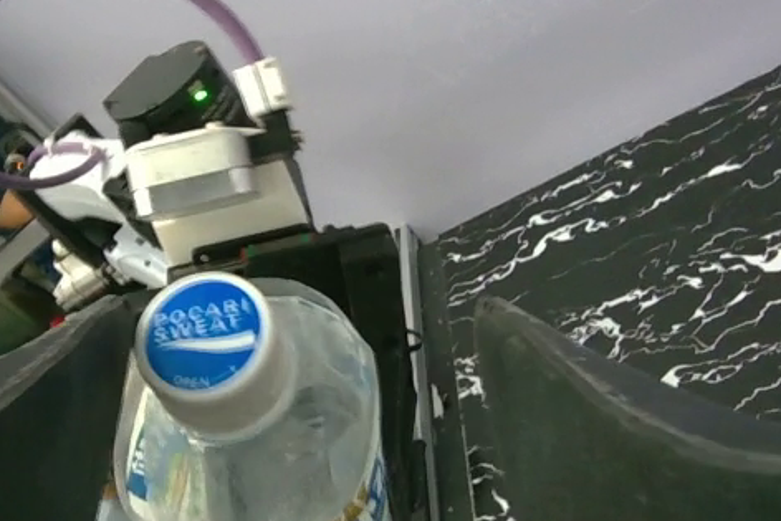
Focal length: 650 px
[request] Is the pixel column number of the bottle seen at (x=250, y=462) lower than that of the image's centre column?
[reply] yes
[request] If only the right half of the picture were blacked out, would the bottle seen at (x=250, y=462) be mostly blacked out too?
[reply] no
